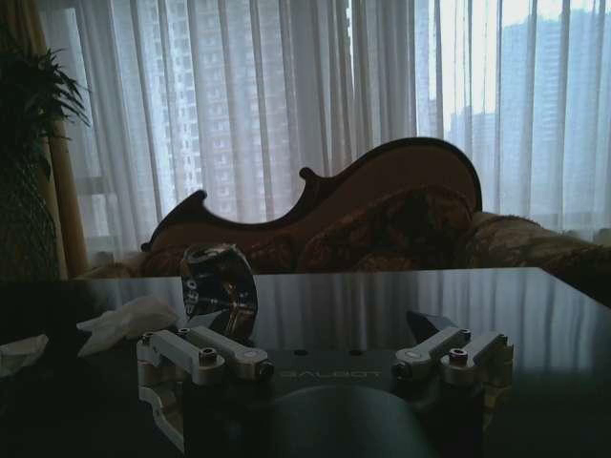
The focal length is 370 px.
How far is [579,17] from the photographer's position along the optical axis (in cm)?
208.2

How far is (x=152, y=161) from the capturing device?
246.2cm

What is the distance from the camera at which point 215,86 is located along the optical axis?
7.723 feet

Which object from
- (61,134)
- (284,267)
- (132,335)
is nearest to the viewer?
(132,335)

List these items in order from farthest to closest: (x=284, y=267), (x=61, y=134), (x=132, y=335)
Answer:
(x=61, y=134) > (x=284, y=267) > (x=132, y=335)

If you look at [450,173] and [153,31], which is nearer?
[450,173]

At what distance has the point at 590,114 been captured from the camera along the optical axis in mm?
2149

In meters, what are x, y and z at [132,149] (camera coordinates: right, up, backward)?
(-1.131, 0.545, -2.484)

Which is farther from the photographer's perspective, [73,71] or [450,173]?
[73,71]

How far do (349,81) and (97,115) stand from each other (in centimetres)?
168.0

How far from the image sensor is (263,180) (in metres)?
2.417

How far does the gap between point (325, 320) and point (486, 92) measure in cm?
227.5

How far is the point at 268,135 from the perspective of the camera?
2370 mm

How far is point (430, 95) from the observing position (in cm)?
224.4

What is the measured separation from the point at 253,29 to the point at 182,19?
45.5cm

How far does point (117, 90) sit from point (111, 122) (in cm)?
21.6

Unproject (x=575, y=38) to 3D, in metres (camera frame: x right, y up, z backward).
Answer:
(1.552, 1.090, -2.100)

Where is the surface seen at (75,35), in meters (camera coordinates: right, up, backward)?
(-1.475, 1.277, -2.418)

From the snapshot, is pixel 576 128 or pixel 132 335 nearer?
pixel 132 335

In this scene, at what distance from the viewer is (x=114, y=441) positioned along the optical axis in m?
0.254

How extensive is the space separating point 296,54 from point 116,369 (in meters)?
2.289

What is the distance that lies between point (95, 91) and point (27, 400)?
2669mm

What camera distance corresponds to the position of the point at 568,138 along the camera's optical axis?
2.178m
